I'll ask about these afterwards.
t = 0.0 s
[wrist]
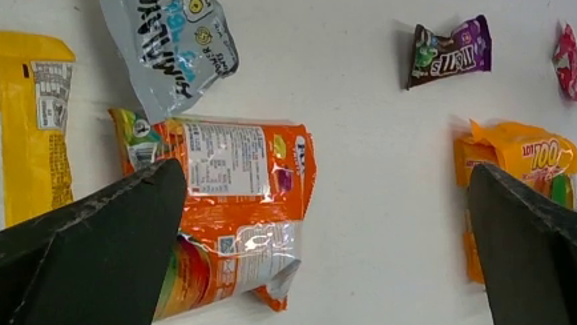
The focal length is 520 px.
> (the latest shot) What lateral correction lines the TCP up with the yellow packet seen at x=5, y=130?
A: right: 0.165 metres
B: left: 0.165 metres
B
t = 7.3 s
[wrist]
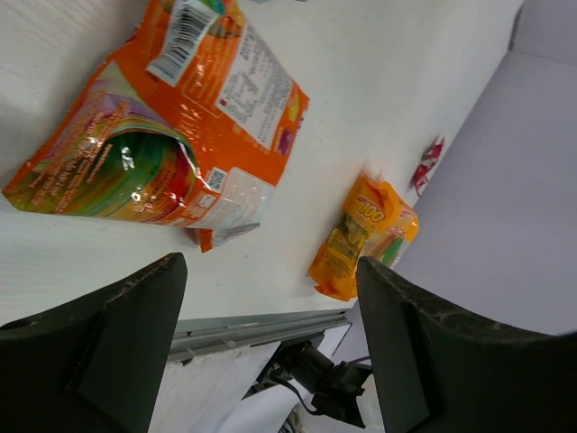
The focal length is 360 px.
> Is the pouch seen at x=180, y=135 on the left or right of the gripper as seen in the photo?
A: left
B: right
A
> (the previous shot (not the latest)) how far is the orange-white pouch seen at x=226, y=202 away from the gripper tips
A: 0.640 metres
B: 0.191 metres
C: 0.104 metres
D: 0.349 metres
B
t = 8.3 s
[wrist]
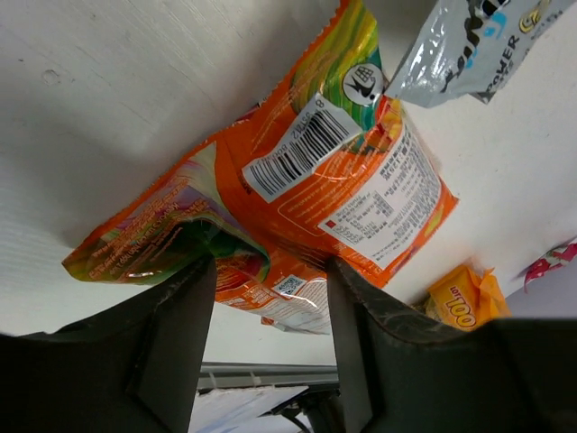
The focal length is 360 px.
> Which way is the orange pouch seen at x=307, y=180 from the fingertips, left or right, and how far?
right: 0.013 metres
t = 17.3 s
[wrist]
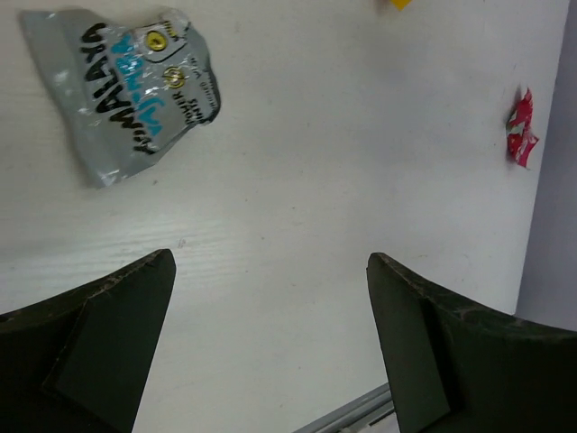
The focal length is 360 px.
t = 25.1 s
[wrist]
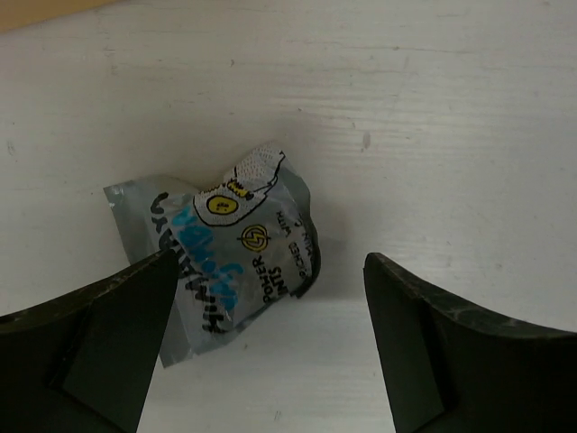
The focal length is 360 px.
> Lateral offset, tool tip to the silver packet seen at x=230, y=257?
left: 0.017 metres
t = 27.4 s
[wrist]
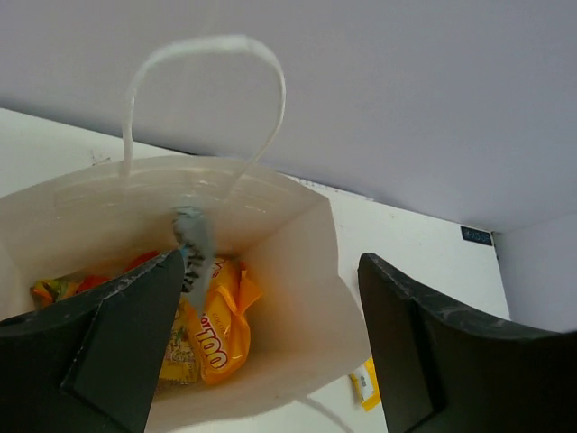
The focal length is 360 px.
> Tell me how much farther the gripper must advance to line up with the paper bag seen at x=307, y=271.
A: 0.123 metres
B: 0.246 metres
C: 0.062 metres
C
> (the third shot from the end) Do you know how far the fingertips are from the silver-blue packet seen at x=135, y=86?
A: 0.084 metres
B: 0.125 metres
B
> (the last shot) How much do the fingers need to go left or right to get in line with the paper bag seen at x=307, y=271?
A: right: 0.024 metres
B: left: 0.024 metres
A
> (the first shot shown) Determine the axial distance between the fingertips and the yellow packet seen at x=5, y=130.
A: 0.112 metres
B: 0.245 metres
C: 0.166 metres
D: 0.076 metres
D
